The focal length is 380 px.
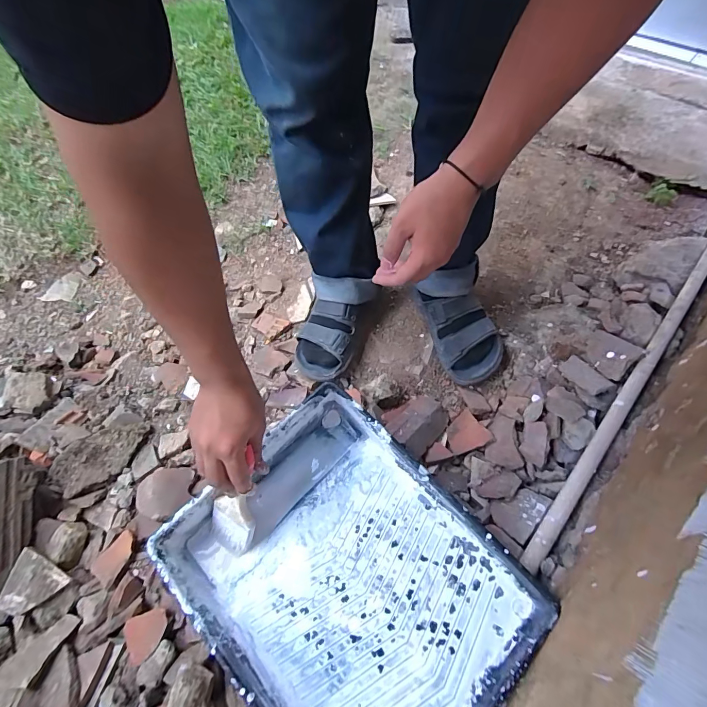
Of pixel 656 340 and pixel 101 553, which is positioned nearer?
pixel 101 553

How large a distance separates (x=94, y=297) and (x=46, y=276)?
14.9 centimetres

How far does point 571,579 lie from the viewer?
41.6 cm

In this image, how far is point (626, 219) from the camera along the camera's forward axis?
2.948 ft

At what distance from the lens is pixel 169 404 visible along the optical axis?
64.2 centimetres

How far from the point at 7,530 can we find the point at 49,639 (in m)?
0.141

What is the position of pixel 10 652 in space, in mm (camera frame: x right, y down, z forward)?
(-395, 343, 437)

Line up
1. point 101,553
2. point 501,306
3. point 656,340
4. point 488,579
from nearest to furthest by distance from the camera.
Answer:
1. point 488,579
2. point 101,553
3. point 656,340
4. point 501,306

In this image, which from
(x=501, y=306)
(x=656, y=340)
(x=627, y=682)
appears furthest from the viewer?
(x=501, y=306)

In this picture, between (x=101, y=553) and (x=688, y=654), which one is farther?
(x=101, y=553)

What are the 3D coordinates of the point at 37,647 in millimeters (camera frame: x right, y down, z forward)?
(-362, 337, 436)

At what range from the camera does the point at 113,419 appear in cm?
59.9

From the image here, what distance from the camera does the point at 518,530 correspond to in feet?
1.626

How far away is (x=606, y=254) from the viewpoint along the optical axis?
33.22 inches

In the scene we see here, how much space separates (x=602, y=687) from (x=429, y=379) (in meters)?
0.464

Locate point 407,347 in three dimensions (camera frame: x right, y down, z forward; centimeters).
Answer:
(10.4, -1.2, 73.3)

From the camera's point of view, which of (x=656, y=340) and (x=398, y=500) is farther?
(x=656, y=340)

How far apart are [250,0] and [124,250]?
0.311m

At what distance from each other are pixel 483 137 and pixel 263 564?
1.639ft

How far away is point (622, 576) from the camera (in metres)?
0.340

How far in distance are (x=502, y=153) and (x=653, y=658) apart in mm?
380

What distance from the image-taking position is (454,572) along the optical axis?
431mm

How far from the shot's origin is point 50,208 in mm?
983
